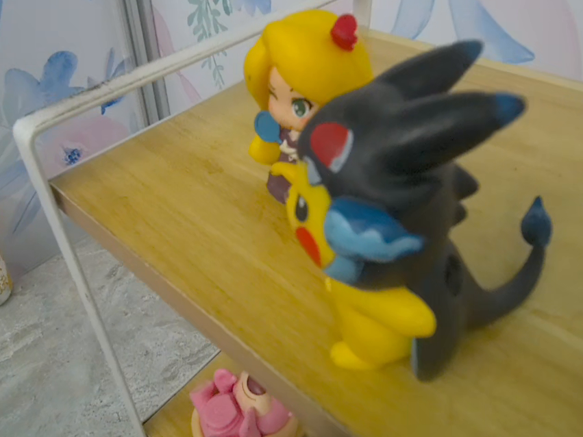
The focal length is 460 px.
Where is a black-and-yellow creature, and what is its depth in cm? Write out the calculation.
Pixel: (378, 181)
Edges: (379, 75), (461, 336)
Apparent span = √((461 − 379)² + (336 − 75)²) = 274 px
Actual span ≈ 5.8 cm
Distance = focal length × actual span / apparent span = 460 × 5.8 / 274 = 9.7 cm
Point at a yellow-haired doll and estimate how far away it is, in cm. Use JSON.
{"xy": [305, 65], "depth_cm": 12.0}
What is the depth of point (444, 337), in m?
0.10
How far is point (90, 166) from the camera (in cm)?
17.7
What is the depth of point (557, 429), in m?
0.10
